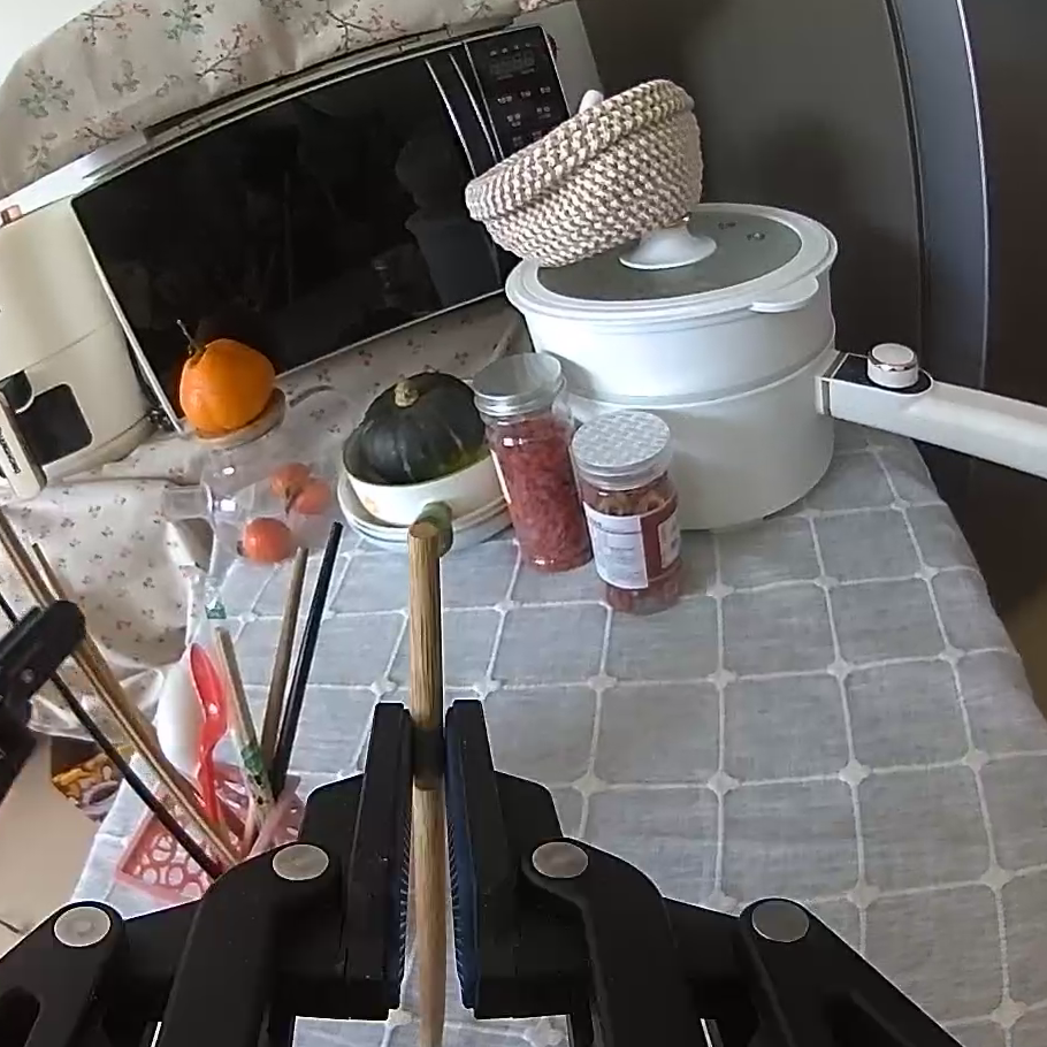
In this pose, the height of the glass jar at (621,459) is 5 inches.
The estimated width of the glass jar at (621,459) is 2 inches.
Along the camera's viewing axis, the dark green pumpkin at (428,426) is 21 inches out.
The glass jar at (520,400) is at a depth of 17 inches.
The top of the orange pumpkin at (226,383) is 8 inches above the table.
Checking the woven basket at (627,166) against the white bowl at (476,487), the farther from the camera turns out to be the white bowl.
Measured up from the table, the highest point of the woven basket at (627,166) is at 11 inches.
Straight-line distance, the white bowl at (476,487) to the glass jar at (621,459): 6 inches.
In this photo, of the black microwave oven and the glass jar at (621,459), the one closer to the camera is the glass jar.
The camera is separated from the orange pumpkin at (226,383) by 21 inches.
